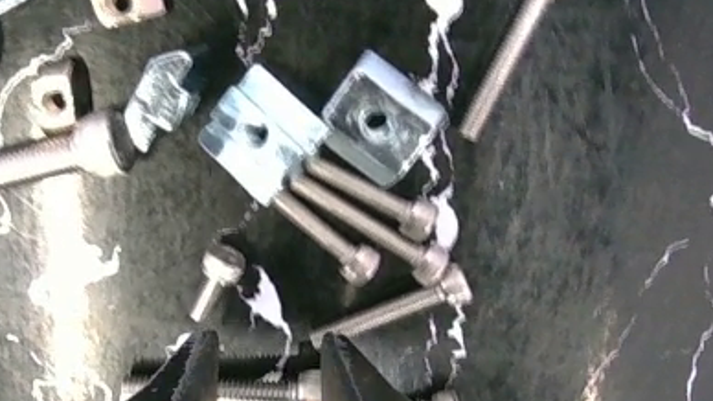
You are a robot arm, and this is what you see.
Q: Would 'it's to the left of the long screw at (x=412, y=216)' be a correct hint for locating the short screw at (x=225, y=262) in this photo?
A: Yes.
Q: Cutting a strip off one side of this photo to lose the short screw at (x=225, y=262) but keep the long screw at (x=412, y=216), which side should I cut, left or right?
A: Left.
